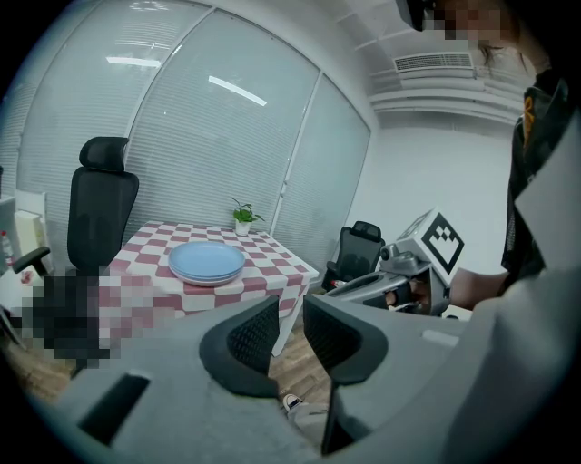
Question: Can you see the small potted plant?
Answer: Yes

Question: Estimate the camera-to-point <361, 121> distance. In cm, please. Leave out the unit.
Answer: 139.3

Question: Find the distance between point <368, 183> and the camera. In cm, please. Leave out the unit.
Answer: 168.6

